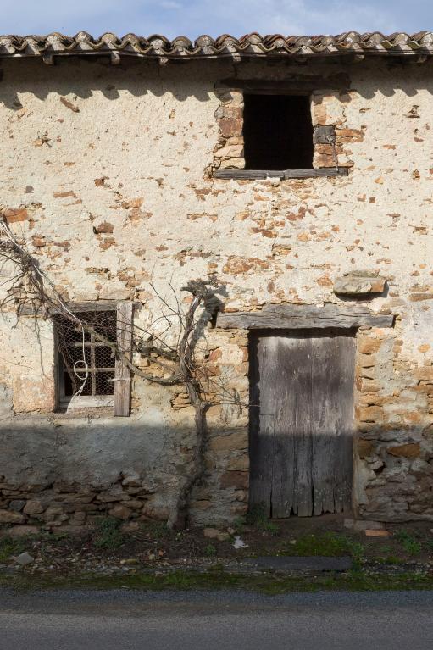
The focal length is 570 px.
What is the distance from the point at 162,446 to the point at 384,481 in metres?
2.30

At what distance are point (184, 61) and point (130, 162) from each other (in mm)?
1131

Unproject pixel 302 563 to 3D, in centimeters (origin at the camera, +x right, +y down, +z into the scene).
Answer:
(78, 216, 516)

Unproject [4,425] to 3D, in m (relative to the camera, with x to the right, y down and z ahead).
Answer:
(-2.13, 1.01, 5.71)

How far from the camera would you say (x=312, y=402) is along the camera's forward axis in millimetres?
6008

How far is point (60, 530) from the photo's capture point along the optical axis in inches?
224

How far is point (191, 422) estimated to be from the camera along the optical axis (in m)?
5.76

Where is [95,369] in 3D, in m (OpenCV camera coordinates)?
(-1.26, 0.47, 5.88)

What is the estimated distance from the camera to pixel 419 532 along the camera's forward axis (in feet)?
18.7

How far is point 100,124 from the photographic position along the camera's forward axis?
5.71 meters

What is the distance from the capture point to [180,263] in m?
5.73

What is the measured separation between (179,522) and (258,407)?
1.40 meters

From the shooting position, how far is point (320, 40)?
5.48m

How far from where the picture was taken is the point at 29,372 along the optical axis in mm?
5707

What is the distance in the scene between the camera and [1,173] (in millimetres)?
5699

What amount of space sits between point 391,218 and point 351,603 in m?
3.59

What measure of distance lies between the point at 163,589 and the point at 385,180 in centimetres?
436

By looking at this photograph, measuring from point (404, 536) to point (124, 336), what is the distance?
3414 mm
